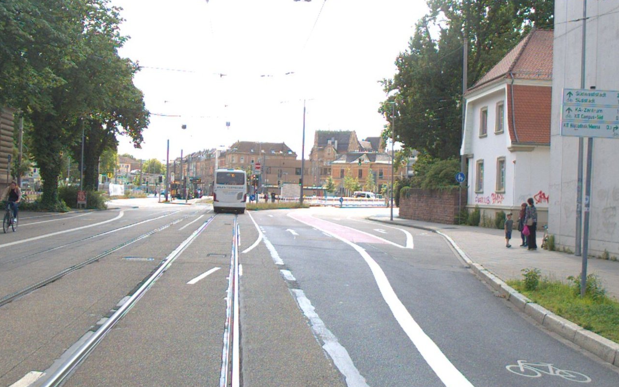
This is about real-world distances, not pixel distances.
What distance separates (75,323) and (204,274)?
566 centimetres

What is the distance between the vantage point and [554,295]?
539 inches

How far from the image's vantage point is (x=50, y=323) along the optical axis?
8.87 m

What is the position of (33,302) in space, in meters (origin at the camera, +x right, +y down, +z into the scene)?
(-3.63, 1.37, 10.24)

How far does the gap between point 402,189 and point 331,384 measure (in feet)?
198

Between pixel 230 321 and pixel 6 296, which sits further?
pixel 6 296

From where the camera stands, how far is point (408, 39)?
66259 millimetres

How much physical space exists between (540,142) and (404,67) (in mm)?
26095

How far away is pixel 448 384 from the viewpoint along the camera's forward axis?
6.74m

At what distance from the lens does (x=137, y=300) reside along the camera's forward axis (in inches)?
446

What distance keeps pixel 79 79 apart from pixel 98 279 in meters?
34.3

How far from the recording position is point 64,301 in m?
10.5

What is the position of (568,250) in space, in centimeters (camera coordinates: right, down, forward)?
(843, 177, 2574)

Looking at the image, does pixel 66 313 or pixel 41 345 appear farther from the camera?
pixel 66 313

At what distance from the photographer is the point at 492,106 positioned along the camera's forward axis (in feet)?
153

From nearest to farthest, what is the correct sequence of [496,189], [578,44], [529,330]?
[529,330] < [578,44] < [496,189]

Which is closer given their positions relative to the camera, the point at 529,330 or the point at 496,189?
the point at 529,330

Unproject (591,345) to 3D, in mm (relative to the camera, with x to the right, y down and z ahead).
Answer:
(3398, 1753, 9538)

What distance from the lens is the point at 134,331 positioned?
339 inches

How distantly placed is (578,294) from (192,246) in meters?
11.2

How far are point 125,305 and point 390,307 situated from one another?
3936 millimetres

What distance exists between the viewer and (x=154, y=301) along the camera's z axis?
35.9ft

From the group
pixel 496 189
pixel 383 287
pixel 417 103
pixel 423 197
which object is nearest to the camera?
pixel 383 287
